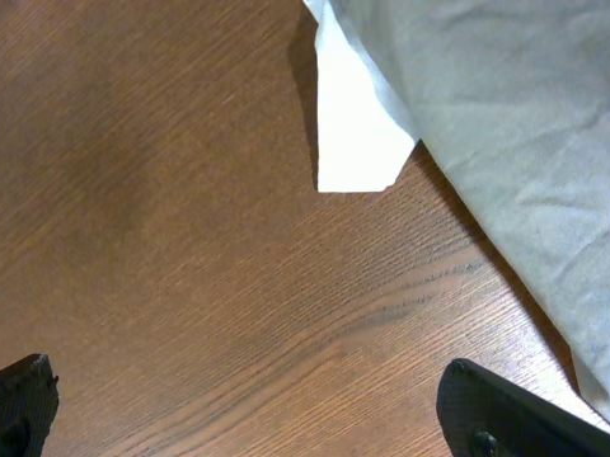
Lining the jaws up with the grey garment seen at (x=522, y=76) requires a translation of 14 cm to the right and 5 cm up.
The along-axis distance from the fingertips to the grey garment works out to 15 cm.
